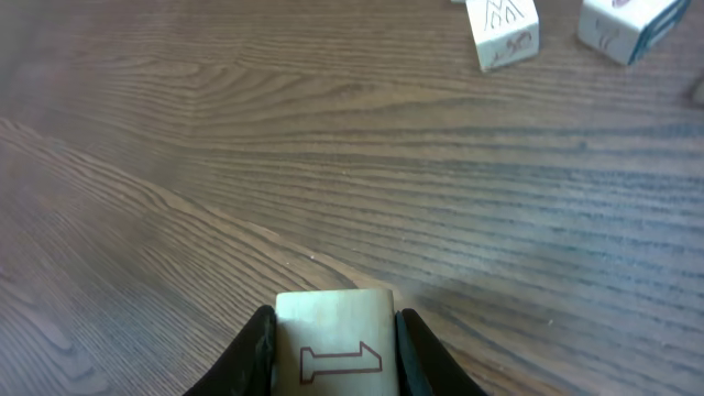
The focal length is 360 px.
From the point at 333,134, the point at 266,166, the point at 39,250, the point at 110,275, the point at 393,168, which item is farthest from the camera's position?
the point at 39,250

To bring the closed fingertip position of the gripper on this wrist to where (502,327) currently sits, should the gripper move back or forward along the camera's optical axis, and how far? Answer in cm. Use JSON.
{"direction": "forward", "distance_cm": 7.7}

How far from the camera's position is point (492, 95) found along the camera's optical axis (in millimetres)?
204

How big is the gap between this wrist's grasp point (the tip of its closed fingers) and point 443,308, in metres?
0.107

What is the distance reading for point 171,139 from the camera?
1.093ft

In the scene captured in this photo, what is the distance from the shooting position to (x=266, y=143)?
27.5 cm

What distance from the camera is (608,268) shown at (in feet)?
0.521

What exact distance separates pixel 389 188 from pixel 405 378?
0.145m

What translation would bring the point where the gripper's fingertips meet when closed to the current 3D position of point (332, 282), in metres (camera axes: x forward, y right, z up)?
(0.124, -0.010, -0.018)

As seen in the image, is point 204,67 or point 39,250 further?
point 39,250

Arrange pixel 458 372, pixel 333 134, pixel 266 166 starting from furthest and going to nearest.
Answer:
pixel 266 166 > pixel 333 134 > pixel 458 372

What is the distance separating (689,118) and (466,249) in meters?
0.115

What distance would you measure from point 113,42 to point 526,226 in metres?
0.509

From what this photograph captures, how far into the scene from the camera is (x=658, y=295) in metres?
0.149

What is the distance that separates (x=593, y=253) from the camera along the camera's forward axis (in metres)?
0.163

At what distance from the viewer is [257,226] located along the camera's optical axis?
0.846 feet

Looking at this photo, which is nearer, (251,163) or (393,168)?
(393,168)

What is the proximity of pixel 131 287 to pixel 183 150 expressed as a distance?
0.127m

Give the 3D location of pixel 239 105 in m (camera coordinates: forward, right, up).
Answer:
(0.302, -0.093, 0.077)

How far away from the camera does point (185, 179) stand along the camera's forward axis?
0.308 m

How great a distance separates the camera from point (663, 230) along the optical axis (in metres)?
0.153

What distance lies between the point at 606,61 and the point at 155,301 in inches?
13.53

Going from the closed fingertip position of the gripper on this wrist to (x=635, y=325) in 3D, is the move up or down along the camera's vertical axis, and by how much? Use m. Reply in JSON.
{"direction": "down", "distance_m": 0.020}

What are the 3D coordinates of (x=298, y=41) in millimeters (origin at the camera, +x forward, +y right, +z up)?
(289, -41, 126)

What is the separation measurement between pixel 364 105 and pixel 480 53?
0.081 metres

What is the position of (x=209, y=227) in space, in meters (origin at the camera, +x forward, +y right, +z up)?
(0.280, -0.109, -0.025)
